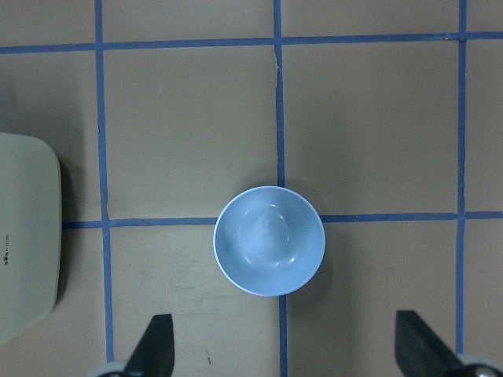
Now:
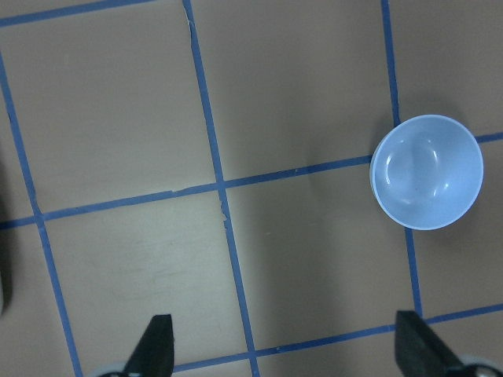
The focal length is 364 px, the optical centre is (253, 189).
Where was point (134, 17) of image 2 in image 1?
[229, 56]
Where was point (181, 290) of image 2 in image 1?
[225, 315]
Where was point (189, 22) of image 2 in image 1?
[278, 68]
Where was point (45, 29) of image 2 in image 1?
[148, 55]
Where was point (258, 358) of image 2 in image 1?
out of view
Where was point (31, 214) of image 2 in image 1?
[99, 219]
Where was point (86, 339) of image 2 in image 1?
[125, 348]
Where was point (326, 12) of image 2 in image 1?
[404, 77]
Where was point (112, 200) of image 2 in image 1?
[177, 218]
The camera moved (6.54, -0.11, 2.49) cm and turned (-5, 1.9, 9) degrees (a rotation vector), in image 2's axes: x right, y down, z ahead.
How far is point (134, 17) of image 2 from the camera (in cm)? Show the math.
Same point in image 1: (229, 56)
Lens distortion: small
Without the rotation = (229, 56) rotated by (5, -1.9, -9) degrees = (192, 25)
Shift in x = 192 - 134 = 58 px
Pixels from centre = 192 - 253 = -61 px
Depth = (focal length * move right - pixels from centre * move ahead) / shift = (364 * 6.54 - (-61) * 2.49) / 58 = (2380.56 - (-151.89)) / 58 = 2532.45 / 58 = 43.7 cm
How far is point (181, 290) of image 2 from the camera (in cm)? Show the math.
Same point in image 1: (225, 315)
Lens distortion: small
Without the rotation = (225, 315) rotated by (5, -1.9, -9) degrees = (231, 284)
Shift in x = 231 - 181 = 50 px
Pixels from centre = 231 - 253 = -22 px
Depth = (focal length * move right - pixels from centre * move ahead) / shift = (364 * 6.54 - (-22) * 2.49) / 50 = (2380.56 - (-54.78)) / 50 = 2435.34 / 50 = 48.7 cm
